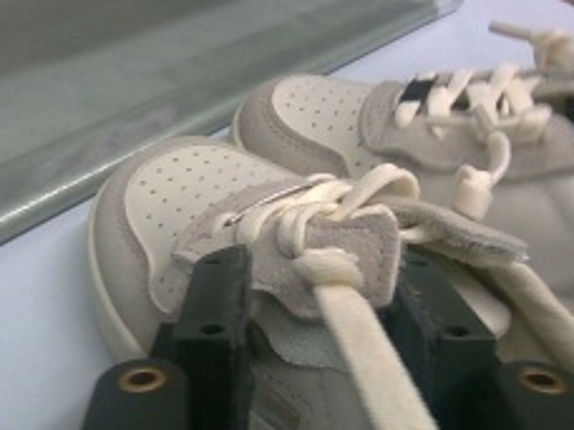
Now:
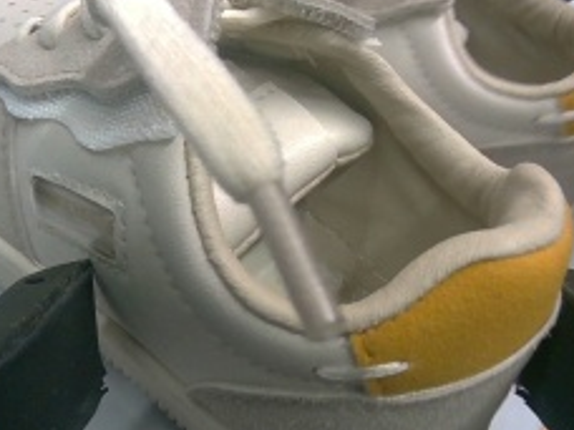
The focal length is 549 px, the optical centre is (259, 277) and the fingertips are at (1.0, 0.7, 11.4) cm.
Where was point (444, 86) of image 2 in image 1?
out of view
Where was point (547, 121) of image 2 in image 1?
out of view
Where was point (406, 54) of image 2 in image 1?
[546, 204]
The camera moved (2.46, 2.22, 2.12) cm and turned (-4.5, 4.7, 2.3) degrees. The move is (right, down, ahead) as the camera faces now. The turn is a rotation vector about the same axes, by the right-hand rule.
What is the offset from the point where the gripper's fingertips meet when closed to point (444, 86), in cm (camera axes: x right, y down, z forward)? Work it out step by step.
Match in image 1: out of view, so can't triangulate
Depth by eye ≈ 11.8 cm
Right of the camera = (x - centre x) * depth / focal length = (444 - 259) * 11.8 / 549 = 4.0 cm
Down from the camera = (y - centre y) * depth / focal length = (86 - 277) * 11.8 / 549 = -4.1 cm
From the fingertips = (right, down, depth) - fingertips = (4.0, -4.1, 11.8) - (1.0, 0.7, 11.4) = (3.0, -4.8, 0.4) cm
Would the fingertips close on that exact spot? no
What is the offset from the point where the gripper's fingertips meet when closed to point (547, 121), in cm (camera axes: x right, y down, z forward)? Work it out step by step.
Match in image 1: out of view, so can't triangulate
Depth by eye ≈ 12.8 cm
Right of the camera = (x - centre x) * depth / focal length = (547 - 259) * 12.8 / 549 = 6.7 cm
Down from the camera = (y - centre y) * depth / focal length = (121 - 277) * 12.8 / 549 = -3.6 cm
From the fingertips = (right, down, depth) - fingertips = (6.7, -3.6, 12.8) - (1.0, 0.7, 11.4) = (5.7, -4.3, 1.4) cm
Would the fingertips close on that exact spot? no
